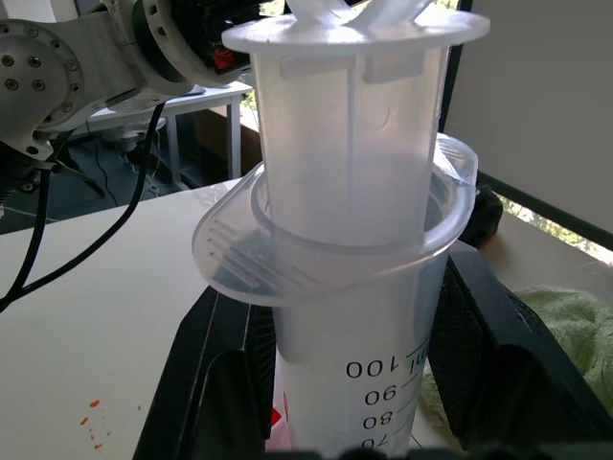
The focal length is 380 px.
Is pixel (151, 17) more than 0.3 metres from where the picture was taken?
nope
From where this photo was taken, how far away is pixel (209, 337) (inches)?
Looks like 2.5 inches.
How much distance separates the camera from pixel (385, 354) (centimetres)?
Pixel (385, 354) sits about 7.0 centimetres away.
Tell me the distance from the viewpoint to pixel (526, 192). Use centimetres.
Its depth is about 79.4 centimetres.
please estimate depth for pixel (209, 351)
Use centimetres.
That's 6.1 centimetres.
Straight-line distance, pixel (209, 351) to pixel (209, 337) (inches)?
Roughly 0.1 inches in a straight line.
